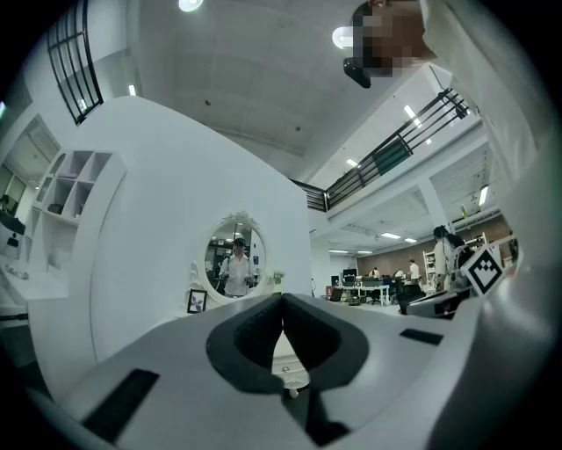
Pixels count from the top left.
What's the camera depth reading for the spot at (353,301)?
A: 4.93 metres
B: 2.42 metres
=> A
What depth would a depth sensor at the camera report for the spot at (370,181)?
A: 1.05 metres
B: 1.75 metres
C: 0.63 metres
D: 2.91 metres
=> D
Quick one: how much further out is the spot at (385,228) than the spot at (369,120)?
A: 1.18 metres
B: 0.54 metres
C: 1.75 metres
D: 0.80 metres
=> A
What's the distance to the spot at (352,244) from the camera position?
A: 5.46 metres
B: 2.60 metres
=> A
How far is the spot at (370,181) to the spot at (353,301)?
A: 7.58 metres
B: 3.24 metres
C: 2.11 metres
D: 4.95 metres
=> D
